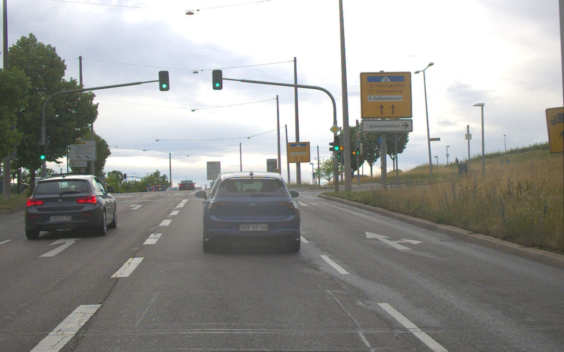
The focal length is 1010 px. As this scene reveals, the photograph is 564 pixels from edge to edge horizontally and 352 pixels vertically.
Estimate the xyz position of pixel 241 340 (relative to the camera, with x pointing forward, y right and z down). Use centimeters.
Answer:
(900, -34, 150)

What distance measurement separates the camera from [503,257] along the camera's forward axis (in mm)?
16971

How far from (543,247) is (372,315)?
7.33 meters

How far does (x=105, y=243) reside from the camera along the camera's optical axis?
20575 millimetres

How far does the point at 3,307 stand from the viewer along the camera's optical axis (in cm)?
1149

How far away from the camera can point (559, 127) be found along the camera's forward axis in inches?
787

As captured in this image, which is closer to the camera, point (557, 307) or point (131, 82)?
point (557, 307)

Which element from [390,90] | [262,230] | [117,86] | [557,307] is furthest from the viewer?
[117,86]

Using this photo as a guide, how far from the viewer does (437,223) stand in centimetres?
2438

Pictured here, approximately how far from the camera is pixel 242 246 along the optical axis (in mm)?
16900

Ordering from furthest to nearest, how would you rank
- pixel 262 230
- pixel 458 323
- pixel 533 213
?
pixel 533 213 → pixel 262 230 → pixel 458 323

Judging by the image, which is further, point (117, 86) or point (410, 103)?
point (117, 86)

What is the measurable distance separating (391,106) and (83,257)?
76.5ft

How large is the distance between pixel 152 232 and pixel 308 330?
1407cm

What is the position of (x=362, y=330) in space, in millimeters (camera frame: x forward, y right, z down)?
(9438, 767, 1477)

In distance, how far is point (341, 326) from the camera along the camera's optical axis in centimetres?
982

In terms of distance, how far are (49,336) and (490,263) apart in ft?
28.2

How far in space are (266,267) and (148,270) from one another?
1.92 m

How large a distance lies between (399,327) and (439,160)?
64.4 meters

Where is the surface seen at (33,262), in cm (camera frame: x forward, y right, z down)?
(1699, -416, 152)

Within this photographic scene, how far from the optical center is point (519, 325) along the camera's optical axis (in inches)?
383

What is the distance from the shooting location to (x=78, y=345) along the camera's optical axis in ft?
28.9

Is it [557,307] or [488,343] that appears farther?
[557,307]
